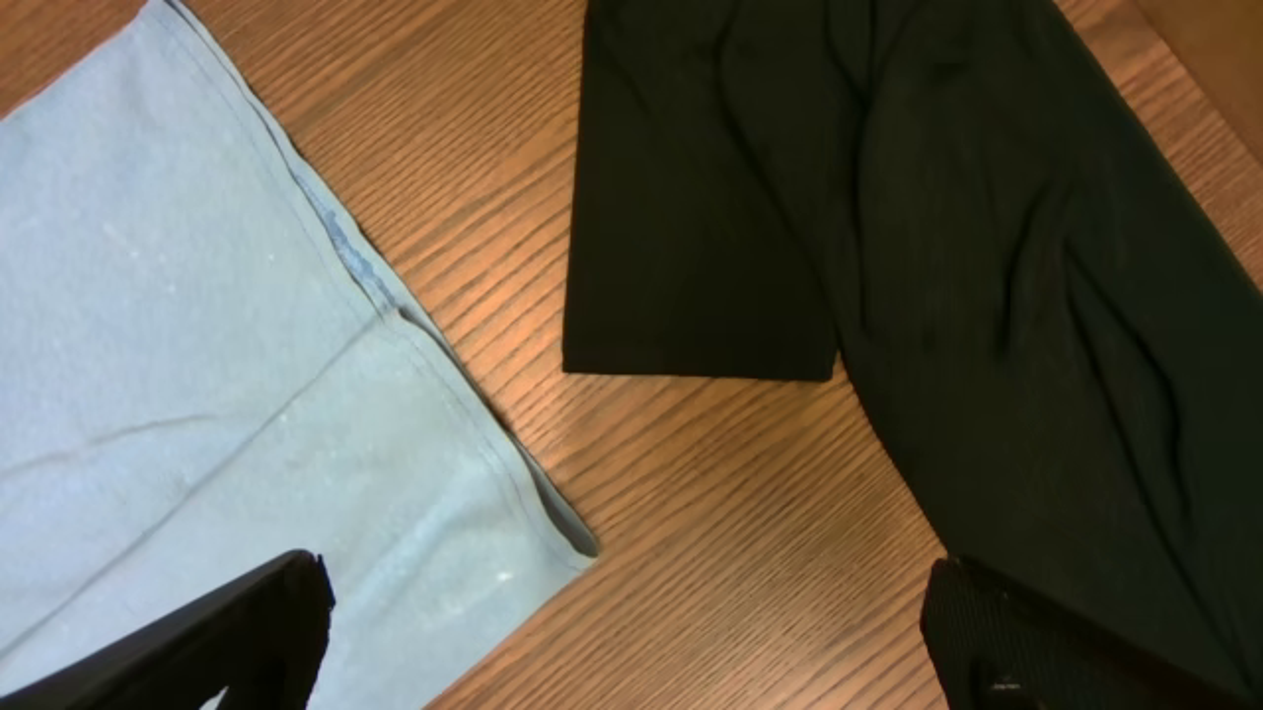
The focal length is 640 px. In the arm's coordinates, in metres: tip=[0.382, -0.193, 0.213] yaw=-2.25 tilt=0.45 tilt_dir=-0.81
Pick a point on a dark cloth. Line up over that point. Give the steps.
Dark cloth: at (879, 184)
Where the gripper would land: (599, 428)
Gap right in the picture: about 0.139 m
Gap up in the picture: about 0.122 m
Picture right, in the arm's axes = (cos(yaw), sin(yaw)) = (cos(-2.25), sin(-2.25)) = (-0.628, -0.778)
Picture up, in the arm's axes = (-sin(yaw), cos(yaw)) = (0.778, -0.628)
Move = gap right * picture right + gap up * picture up = 0.139 * (-0.628, -0.778) + 0.122 * (0.778, -0.628) = (0.008, -0.185) m
New position = tip + move = (0.382, -0.193) + (0.008, -0.185) = (0.390, -0.378) m
Distance to move = sqrt(0.008^2 + (-0.185)^2) = 0.185 m
Lined up before moving (within 0.02 m)? 0.185 >= 0.02, so no
